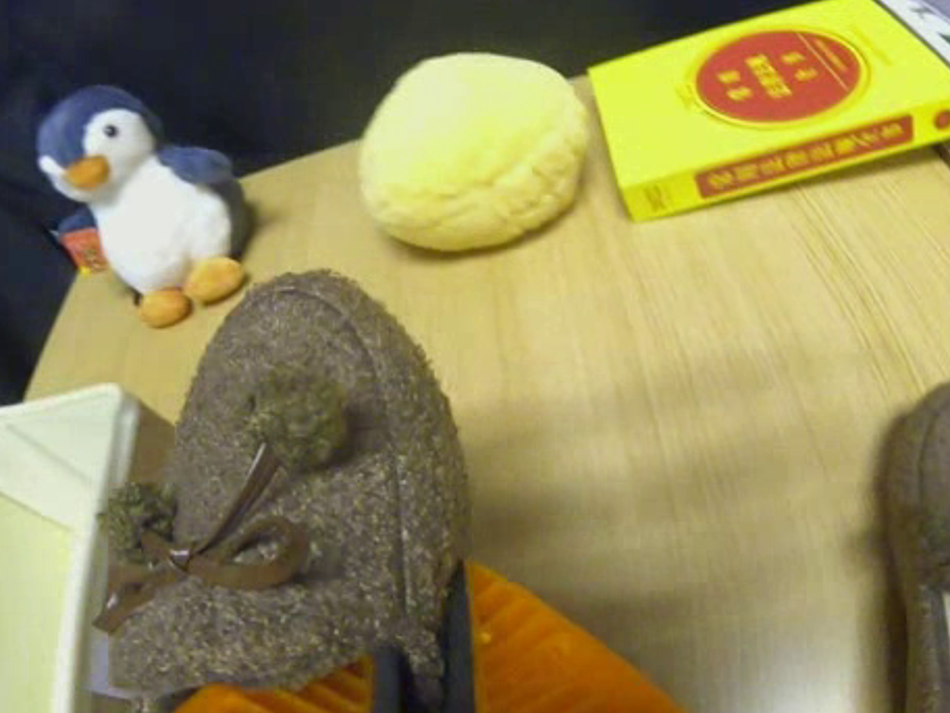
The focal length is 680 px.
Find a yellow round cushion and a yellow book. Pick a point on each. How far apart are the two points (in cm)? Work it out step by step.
Yellow round cushion: at (477, 138), depth ≈ 43.0 cm
Yellow book: at (799, 92), depth ≈ 41.6 cm
Difference across the image ≈ 23.7 cm
Depth difference = 43.0 - 41.6 = 1.4 cm
Total distance = sqrt(difference across the image^2 + depth difference^2) = sqrt(23.7^2 + 1.4^2) = 23.7 cm
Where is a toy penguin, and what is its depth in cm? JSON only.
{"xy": [163, 200], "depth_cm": 52.2}
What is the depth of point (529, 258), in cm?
47.5
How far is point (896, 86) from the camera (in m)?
0.37
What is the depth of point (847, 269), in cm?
37.1
